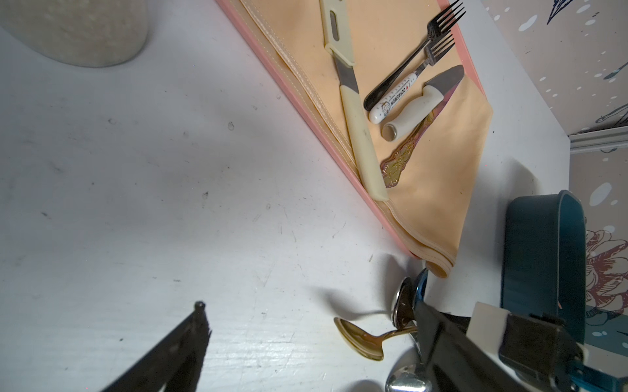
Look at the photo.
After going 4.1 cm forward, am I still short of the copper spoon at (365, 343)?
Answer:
Yes.
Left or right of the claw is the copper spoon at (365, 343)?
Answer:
I'd say right.
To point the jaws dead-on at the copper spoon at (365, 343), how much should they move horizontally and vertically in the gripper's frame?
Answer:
It's 4.7 cm to the right and 11.5 cm down.
